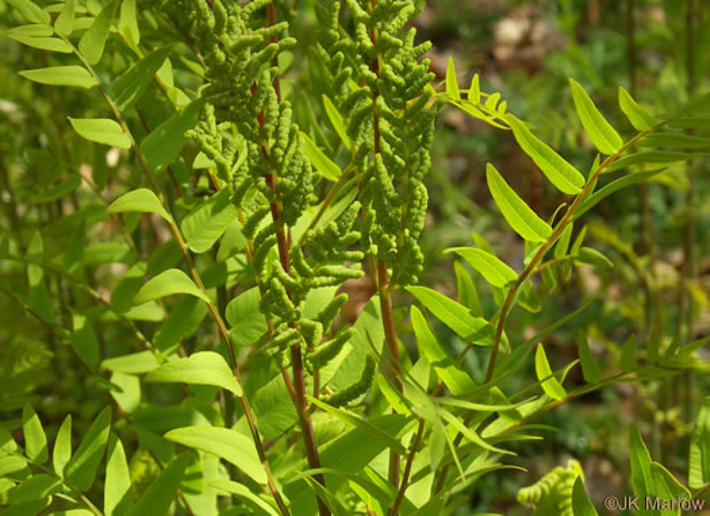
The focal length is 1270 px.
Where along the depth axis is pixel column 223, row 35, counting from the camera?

22.3in

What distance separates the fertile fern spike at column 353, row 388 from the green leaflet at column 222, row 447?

2.7in

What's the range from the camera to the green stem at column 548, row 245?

24.4in

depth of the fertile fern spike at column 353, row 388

23.6in

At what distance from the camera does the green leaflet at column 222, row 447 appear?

22.7in

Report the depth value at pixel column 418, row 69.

22.8in

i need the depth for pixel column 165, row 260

29.0in

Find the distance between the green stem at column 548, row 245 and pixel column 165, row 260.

9.3in

